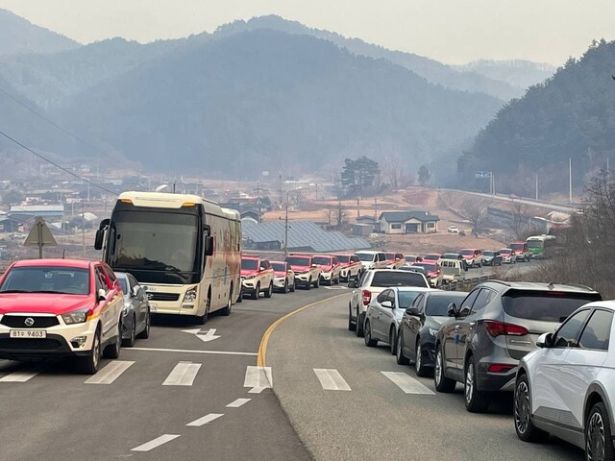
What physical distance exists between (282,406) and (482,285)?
3259mm

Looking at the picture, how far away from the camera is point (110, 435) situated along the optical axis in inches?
474

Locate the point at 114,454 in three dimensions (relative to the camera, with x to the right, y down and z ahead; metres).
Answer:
(-1.76, 2.04, 10.79)

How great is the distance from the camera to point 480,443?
12383 millimetres

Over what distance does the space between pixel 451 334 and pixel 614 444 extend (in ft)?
24.5

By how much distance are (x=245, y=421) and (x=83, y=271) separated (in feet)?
22.9

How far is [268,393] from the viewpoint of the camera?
16.5 metres

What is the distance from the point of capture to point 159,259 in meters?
29.9

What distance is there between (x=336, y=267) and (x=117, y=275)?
50.1 meters

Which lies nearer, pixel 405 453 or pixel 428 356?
pixel 405 453

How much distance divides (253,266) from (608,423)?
43403 mm

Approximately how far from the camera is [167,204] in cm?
3033

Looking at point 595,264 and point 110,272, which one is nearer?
point 110,272

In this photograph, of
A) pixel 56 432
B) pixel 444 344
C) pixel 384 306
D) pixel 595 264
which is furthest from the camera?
pixel 595 264

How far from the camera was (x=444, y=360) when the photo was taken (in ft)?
56.2

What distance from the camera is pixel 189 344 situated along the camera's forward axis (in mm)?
25406

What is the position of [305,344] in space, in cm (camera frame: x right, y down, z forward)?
(-5, 256, 2662)

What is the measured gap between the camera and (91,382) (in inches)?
677

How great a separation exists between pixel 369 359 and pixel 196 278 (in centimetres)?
803

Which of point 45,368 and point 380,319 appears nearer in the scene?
point 45,368

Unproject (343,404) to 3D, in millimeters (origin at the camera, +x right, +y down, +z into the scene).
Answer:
(469, 2271, 15414)

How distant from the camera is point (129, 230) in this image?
30.1m

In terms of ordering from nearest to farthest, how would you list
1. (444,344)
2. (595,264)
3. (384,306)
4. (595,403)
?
1. (595,403)
2. (444,344)
3. (384,306)
4. (595,264)
